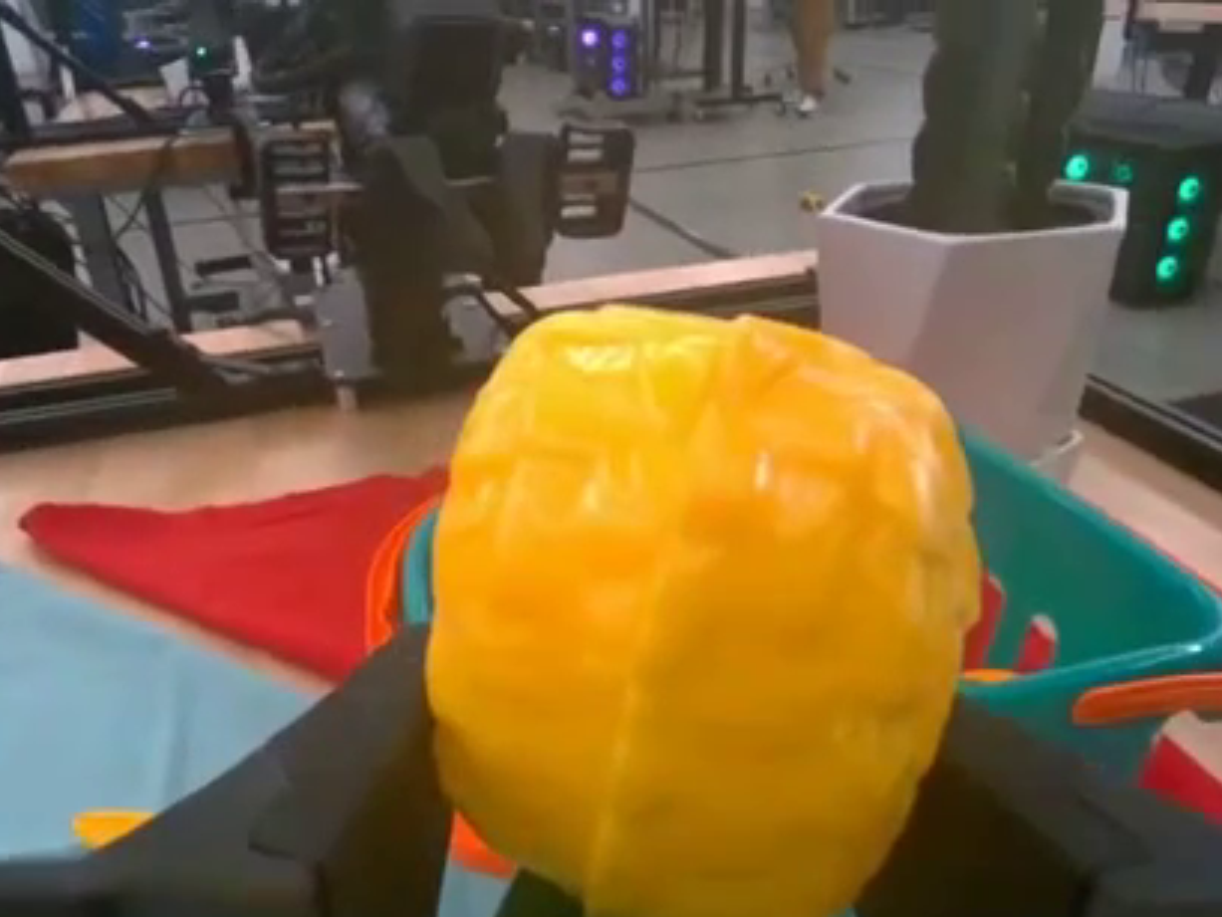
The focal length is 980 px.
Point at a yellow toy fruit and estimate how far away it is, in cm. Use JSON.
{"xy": [709, 554], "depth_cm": 6.9}
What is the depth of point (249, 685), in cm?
39.9
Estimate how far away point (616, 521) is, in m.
0.073
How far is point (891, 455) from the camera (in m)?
0.073
